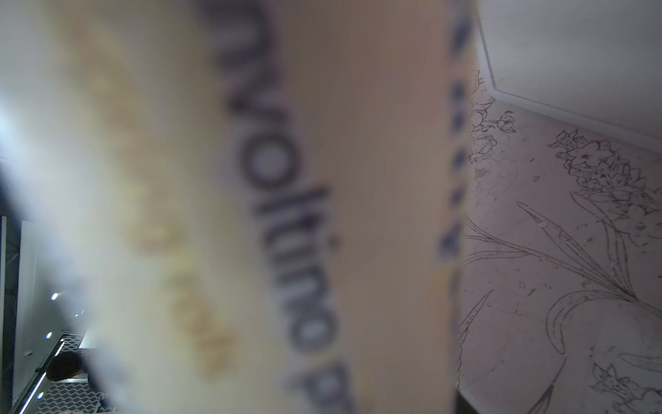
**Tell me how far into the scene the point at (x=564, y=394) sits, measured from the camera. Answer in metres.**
0.148 metres

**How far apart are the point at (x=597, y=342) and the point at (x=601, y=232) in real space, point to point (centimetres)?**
6.5 centimetres

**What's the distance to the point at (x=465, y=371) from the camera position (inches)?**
7.6 inches

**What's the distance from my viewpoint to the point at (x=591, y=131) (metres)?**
0.174 metres

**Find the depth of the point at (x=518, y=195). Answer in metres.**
0.201 metres

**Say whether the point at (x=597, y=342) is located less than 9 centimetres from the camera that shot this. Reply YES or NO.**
NO

